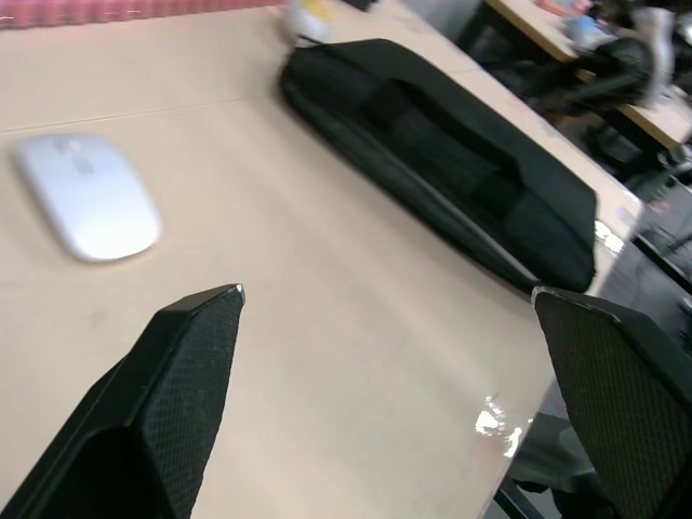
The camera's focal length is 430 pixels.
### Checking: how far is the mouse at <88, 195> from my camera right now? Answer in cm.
26.8 centimeters from the camera.

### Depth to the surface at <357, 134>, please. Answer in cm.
Estimated at 39.4 centimeters.

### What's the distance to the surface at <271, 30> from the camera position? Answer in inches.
21.8 inches, roughly.

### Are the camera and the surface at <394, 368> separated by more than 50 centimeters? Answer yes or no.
no

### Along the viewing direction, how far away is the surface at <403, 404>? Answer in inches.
Somewhere near 10.4 inches.

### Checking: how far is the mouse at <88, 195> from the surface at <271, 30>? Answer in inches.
The distance is about 15.4 inches.

